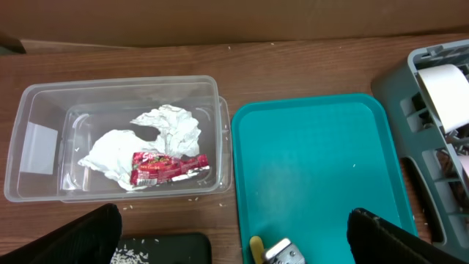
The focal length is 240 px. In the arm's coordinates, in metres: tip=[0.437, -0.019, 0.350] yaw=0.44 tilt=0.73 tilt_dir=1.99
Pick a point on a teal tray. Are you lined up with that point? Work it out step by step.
Teal tray: at (316, 164)
Spot straight below the gripper: (231, 204)
Gap right in the picture ≈ 0.162 m
Gap up in the picture ≈ 0.073 m
Picture right, in the arm's axes = (cos(yaw), sin(yaw)) = (cos(0.44), sin(0.44)) = (0.905, 0.426)
Picture up, in the arm's axes = (-sin(yaw), cos(yaw)) = (-0.426, 0.905)
Move = gap right × picture right + gap up × picture up = 0.162 × (0.905, 0.426) + 0.073 × (-0.426, 0.905) = (0.116, 0.135) m
New position = tip + move = (0.437, -0.019) + (0.116, 0.135) = (0.553, 0.116) m
Length of the move = √(0.116² + 0.135²) = 0.178 m
Lined up (within 0.02 m)? 0.178 ≥ 0.02, so no
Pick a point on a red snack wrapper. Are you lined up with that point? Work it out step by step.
Red snack wrapper: at (158, 168)
Spot straight below the gripper: (231, 204)
Gap right in the picture ≈ -0.128 m
Gap up in the picture ≈ 0.058 m
Picture right, in the arm's axes = (cos(yaw), sin(yaw)) = (cos(0.44), sin(0.44)) = (0.905, 0.426)
Picture up, in the arm's axes = (-sin(yaw), cos(yaw)) = (-0.426, 0.905)
Move = gap right × picture right + gap up × picture up = -0.128 × (0.905, 0.426) + 0.058 × (-0.426, 0.905) = (-0.141, -0.002) m
New position = tip + move = (0.437, -0.019) + (-0.141, -0.002) = (0.296, -0.021) m
Length of the move = √((-0.141)² + (-0.002)²) = 0.141 m
Lined up (within 0.02 m)? 0.141 ≥ 0.02, so no
